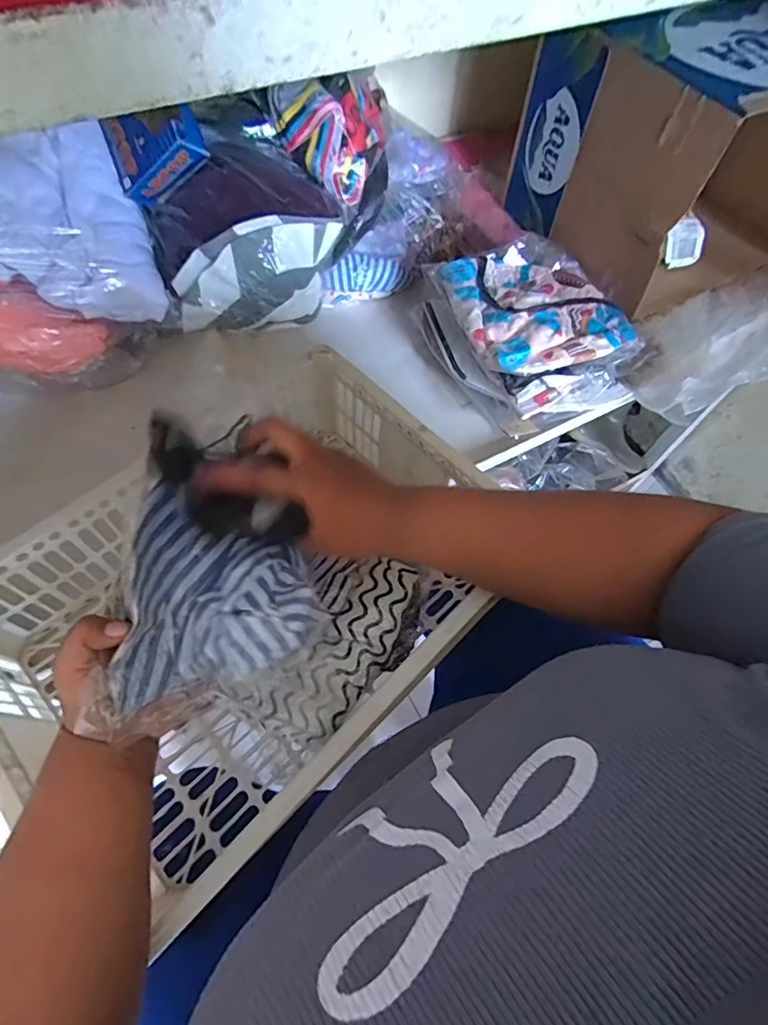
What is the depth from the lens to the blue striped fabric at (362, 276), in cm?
78.2
